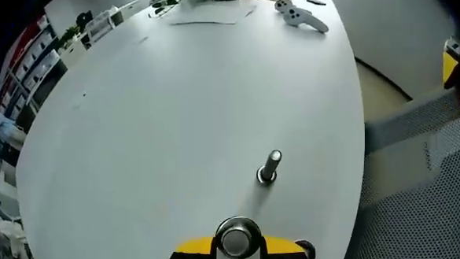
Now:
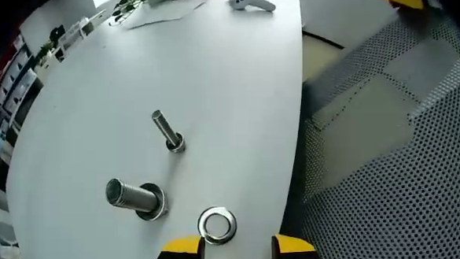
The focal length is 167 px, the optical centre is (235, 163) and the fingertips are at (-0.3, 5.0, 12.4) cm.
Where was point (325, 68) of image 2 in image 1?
[389, 114]
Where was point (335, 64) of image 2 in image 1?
[399, 114]
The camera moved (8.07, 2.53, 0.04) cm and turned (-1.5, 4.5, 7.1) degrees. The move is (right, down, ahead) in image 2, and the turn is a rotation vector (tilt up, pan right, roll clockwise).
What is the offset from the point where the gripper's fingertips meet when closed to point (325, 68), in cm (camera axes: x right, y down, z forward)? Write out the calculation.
Match in image 1: (389, 114)
Lens distortion: too large to triangulate
Estimated depth: about 16.7 cm
Right of the camera: about 11.7 cm
Down from the camera: about -12.4 cm
Offset = (right, down, depth) - fingertips = (11.7, -12.4, 16.7) - (-0.3, 5.0, 12.4) = (12.0, -17.4, 4.3) cm
Would the fingertips close on that exact spot? no
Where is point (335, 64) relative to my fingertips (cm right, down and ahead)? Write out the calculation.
Match in image 1: (399, 114)
Lens distortion: too large to triangulate
Estimated depth: about 15.2 cm
Right of the camera: about 12.4 cm
Down from the camera: about -12.3 cm
Offset = (right, down, depth) - fingertips = (12.4, -12.3, 15.2) - (-0.3, 5.0, 12.4) = (12.7, -17.3, 2.8) cm
Would the fingertips close on that exact spot? no
